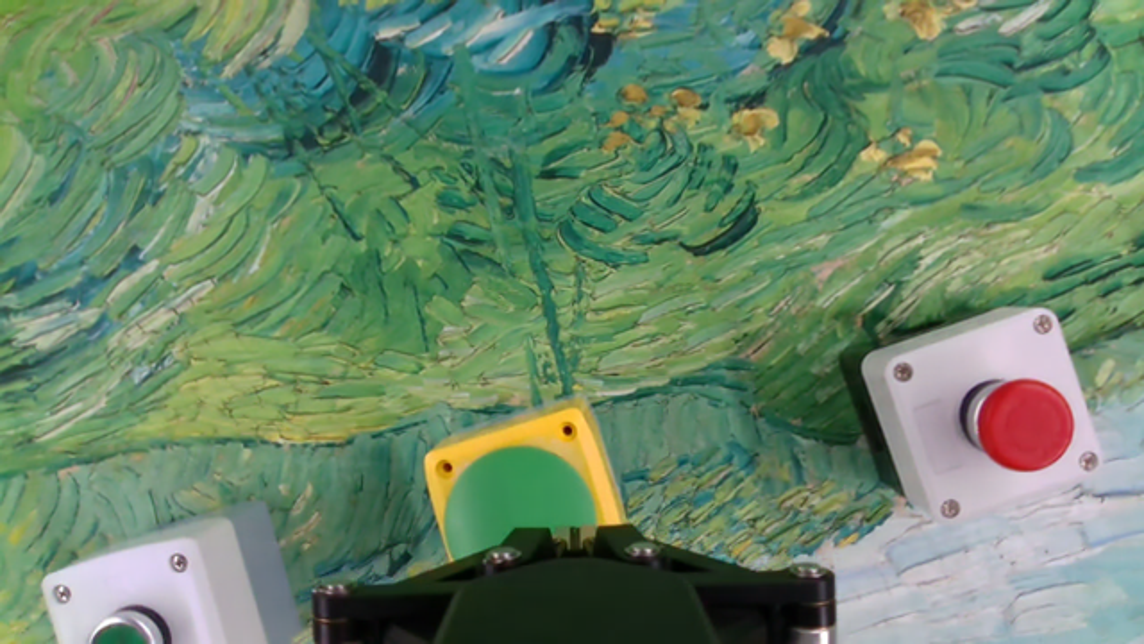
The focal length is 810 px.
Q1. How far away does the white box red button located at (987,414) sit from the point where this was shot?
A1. ~30.4 cm

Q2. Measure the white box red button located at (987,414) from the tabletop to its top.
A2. ~9.4 cm

